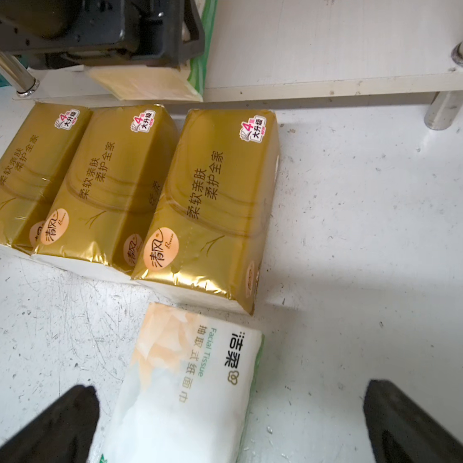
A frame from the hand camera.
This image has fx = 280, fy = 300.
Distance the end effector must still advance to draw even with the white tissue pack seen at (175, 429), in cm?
4.9
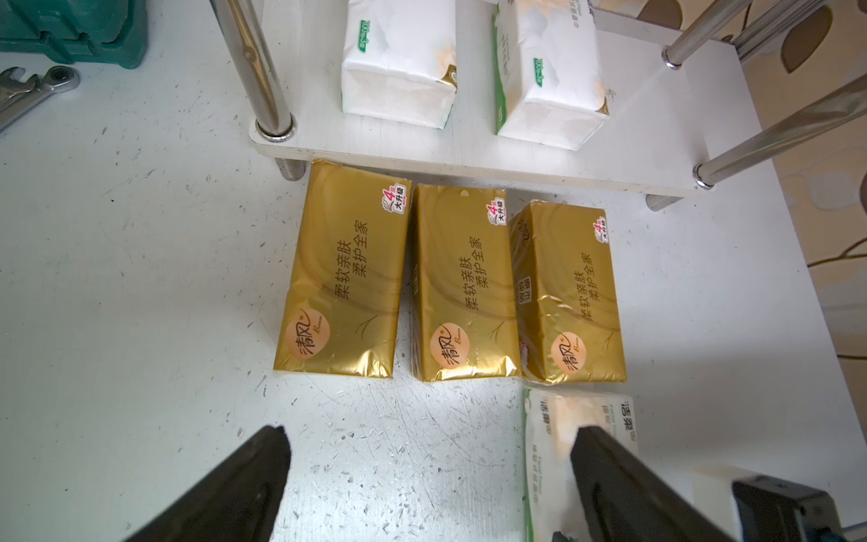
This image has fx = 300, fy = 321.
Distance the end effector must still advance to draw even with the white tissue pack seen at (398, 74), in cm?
20.1
